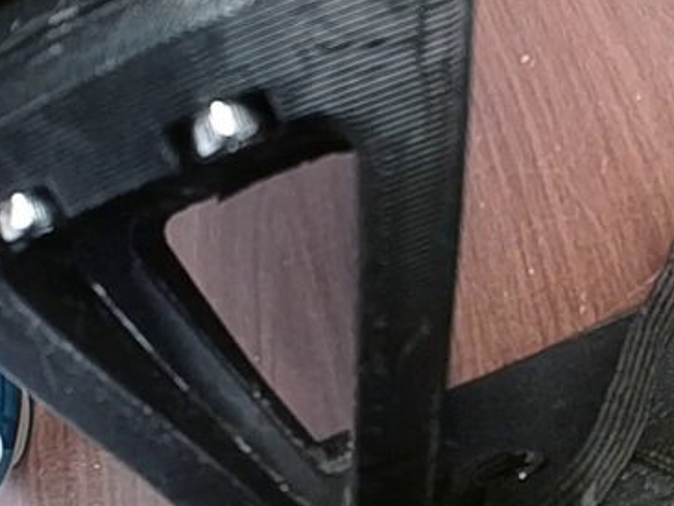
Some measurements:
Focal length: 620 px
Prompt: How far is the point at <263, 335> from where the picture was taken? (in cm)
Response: 22.3

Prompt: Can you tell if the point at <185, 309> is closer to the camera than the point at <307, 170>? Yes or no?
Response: yes

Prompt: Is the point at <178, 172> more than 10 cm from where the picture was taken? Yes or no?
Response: no

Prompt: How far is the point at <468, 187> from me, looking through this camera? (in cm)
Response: 18.7

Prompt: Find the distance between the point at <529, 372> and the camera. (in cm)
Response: 12.4

